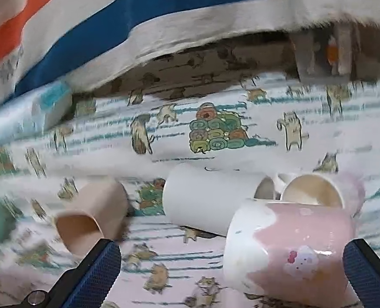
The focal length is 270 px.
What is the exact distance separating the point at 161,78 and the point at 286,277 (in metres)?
0.412

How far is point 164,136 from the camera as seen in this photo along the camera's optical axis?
35.0cm

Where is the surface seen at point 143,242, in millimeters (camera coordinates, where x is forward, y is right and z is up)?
(331, -62, -113)

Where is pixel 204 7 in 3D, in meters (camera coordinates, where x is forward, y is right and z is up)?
(0.285, 0.011, 0.175)

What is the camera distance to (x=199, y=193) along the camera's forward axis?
291 millimetres

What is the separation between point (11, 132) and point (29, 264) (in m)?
0.214

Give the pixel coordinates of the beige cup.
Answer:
(92, 213)

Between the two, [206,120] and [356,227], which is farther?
[206,120]

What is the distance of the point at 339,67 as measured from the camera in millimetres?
288

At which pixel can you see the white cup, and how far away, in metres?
[211, 201], 0.282 metres

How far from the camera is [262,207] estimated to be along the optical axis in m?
0.199

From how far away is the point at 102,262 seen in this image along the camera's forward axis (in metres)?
0.095

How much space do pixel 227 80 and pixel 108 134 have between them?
202mm

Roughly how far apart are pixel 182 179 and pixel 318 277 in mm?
191

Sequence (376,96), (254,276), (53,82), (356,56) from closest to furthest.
(254,276) < (376,96) < (356,56) < (53,82)

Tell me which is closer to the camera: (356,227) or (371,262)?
(371,262)

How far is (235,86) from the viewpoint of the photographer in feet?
1.288

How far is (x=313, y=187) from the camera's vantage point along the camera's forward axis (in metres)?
0.272

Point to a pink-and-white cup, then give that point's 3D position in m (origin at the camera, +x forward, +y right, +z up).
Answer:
(289, 252), at (0.165, 0.067, -0.068)

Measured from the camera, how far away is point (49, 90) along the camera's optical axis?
1.370 ft
